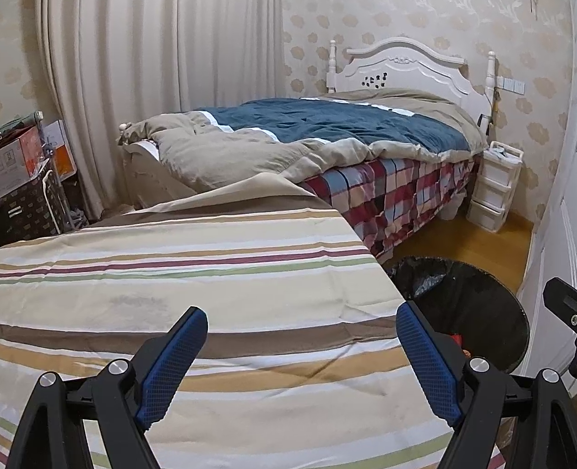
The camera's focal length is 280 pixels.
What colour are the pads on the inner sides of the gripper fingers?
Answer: Blue
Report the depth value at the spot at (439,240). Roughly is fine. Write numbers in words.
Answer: Fifty-nine inches.
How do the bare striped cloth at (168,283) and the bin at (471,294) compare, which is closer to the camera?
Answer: The bare striped cloth.
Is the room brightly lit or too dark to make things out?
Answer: Brightly lit
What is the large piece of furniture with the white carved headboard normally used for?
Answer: Sleeping
